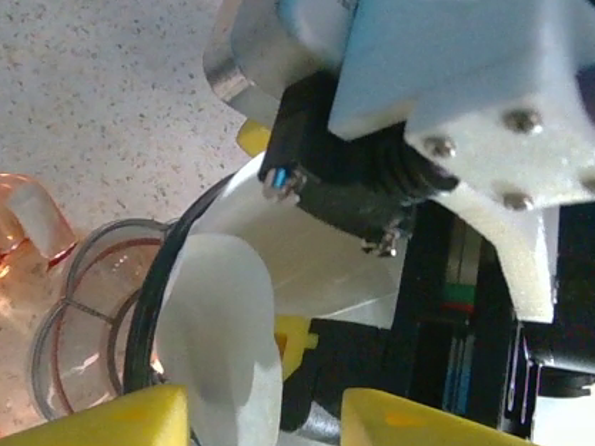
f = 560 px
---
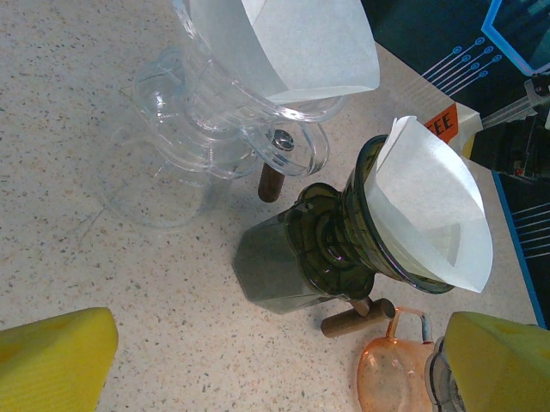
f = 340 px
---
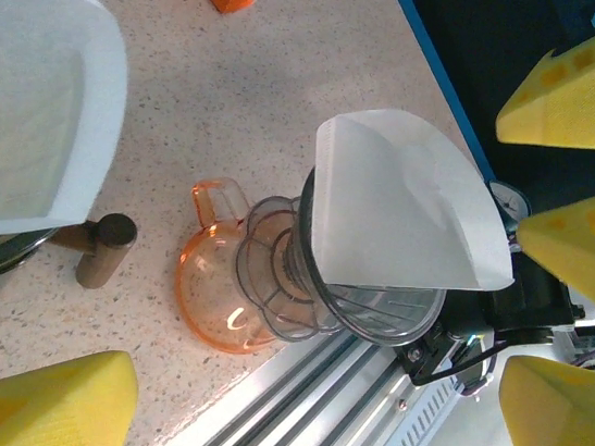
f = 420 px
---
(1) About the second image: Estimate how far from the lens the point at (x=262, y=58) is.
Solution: 12.5 centimetres
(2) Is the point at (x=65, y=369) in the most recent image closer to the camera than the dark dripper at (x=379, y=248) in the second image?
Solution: yes
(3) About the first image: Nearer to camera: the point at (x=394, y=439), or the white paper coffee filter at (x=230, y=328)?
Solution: the point at (x=394, y=439)
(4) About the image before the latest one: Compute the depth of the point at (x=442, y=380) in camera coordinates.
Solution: 28.4 centimetres
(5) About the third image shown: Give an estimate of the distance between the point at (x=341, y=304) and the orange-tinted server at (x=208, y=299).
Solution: 15.0 centimetres
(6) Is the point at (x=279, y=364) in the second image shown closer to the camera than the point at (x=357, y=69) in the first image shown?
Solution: no
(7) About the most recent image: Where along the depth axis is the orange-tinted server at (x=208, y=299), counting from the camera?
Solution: 31.6 centimetres
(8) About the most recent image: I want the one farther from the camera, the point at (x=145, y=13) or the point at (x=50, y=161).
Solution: the point at (x=145, y=13)
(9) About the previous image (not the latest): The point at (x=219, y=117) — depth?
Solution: 18.0 centimetres
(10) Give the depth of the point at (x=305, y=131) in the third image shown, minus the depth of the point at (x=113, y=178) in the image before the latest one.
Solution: 16.2 centimetres
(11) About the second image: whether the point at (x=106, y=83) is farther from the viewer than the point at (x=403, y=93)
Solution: no
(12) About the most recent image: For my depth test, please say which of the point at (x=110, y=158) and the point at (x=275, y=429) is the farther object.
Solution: the point at (x=275, y=429)
